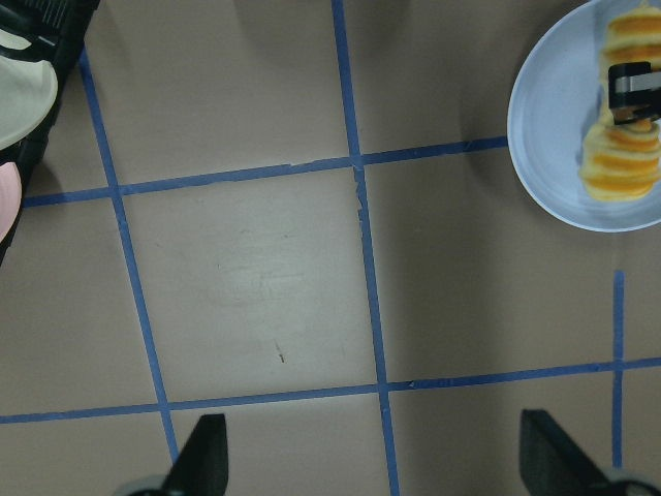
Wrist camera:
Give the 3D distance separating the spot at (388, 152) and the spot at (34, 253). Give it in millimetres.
375 mm
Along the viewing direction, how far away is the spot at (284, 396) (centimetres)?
51.8 cm
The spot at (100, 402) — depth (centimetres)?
53.1 cm
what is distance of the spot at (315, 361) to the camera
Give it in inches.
19.9 in
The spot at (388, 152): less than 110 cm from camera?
yes
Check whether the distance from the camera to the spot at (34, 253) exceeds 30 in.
no
